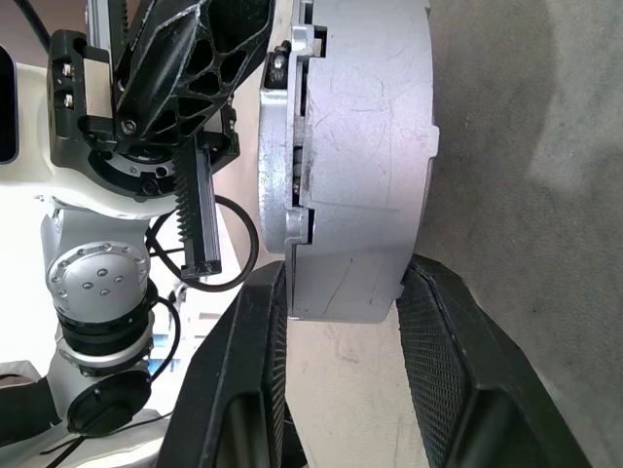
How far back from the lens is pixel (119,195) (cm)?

13.5

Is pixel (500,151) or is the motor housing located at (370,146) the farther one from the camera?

pixel (500,151)

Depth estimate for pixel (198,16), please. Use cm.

7.8

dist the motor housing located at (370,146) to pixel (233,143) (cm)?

8.3

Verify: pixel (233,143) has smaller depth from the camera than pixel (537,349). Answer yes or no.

No.

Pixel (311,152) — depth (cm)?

7.9

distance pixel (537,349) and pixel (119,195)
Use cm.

13.4

